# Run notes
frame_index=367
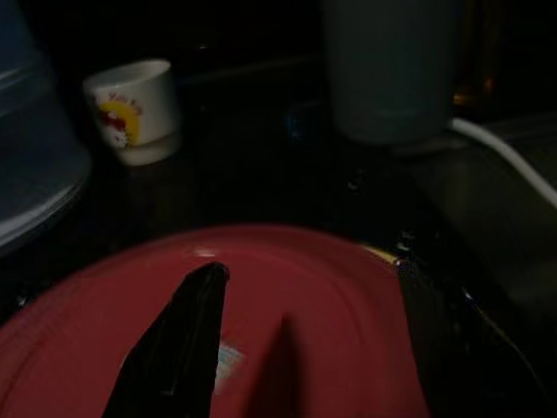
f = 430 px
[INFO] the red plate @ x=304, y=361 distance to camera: 16 cm
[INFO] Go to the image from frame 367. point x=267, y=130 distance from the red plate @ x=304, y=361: 32 cm
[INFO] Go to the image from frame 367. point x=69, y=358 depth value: 18 cm
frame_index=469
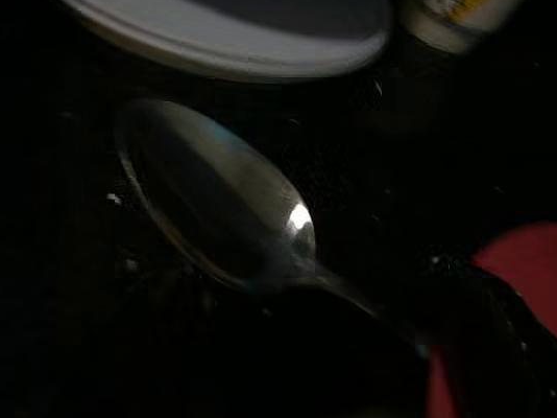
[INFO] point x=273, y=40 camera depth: 22 cm
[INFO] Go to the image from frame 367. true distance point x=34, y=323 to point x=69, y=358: 3 cm
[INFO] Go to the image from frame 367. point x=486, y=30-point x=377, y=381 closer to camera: point x=377, y=381
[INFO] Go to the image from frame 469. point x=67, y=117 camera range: 17 cm
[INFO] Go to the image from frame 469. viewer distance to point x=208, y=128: 13 cm
